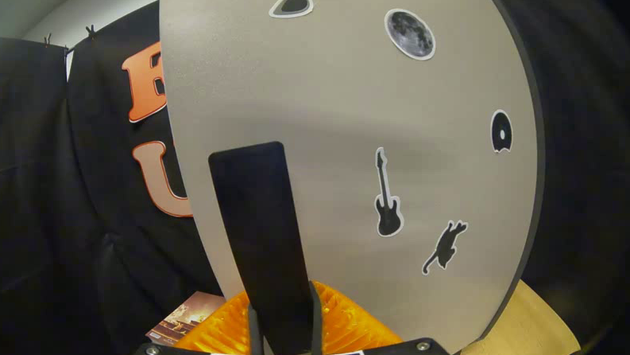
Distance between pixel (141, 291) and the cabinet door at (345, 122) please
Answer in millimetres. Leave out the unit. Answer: 940
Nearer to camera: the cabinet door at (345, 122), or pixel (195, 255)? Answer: cabinet door at (345, 122)
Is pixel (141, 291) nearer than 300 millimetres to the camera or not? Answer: no
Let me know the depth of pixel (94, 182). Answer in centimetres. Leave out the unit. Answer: 68.6
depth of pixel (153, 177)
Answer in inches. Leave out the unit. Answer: 28.0
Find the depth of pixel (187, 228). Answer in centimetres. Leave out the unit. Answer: 73.4
